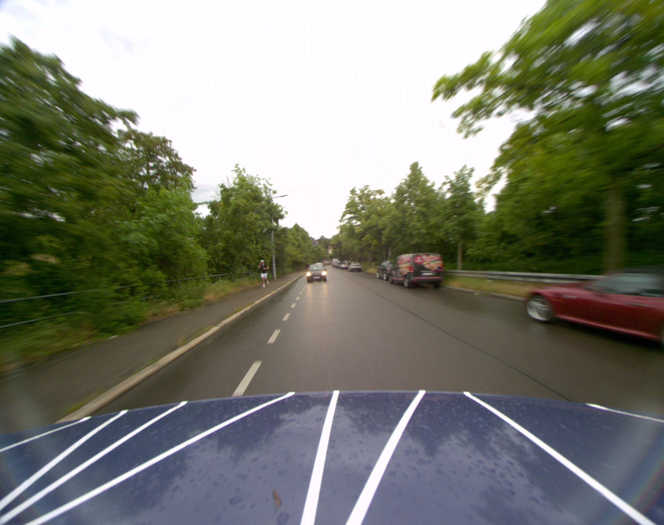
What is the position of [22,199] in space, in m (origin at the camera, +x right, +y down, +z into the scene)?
(-4.64, -0.95, 3.92)

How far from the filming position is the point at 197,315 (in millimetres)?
8561

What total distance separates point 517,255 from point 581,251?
6.87 metres

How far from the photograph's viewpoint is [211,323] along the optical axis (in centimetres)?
736

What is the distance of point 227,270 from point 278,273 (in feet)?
49.5

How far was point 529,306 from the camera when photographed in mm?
5732

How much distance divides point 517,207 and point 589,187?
6.43ft

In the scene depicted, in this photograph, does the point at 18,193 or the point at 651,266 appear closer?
the point at 18,193

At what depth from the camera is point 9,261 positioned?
471cm

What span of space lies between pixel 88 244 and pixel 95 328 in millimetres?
2121

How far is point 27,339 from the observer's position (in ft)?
16.3

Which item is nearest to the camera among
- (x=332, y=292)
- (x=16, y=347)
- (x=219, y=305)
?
(x=16, y=347)

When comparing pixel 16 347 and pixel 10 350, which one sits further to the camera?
pixel 10 350

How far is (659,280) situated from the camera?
3.73 metres

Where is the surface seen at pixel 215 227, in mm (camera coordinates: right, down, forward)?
(-6315, -1882, 13946)

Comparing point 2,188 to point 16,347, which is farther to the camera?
point 16,347

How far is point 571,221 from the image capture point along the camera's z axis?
12.2 metres

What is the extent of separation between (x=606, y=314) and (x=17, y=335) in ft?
33.1

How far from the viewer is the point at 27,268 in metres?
5.23

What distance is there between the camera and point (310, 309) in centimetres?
928

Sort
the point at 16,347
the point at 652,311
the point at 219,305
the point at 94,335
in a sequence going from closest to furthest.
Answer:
the point at 652,311 < the point at 16,347 < the point at 94,335 < the point at 219,305

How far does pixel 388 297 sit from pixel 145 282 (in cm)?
884

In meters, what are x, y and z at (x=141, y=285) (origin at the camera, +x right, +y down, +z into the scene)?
(-5.76, 0.70, 7.83)
